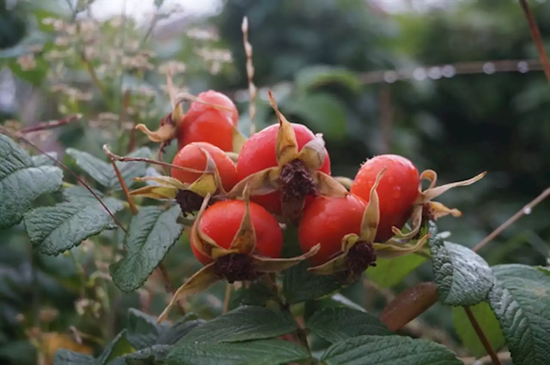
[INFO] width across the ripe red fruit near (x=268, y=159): 2.3 centimetres
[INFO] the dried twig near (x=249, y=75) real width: 0.2 centimetres
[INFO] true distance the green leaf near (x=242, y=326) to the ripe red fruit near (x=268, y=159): 4.2 centimetres
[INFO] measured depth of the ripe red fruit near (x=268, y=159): 20.6 centimetres
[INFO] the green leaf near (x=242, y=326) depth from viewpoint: 19.7 centimetres
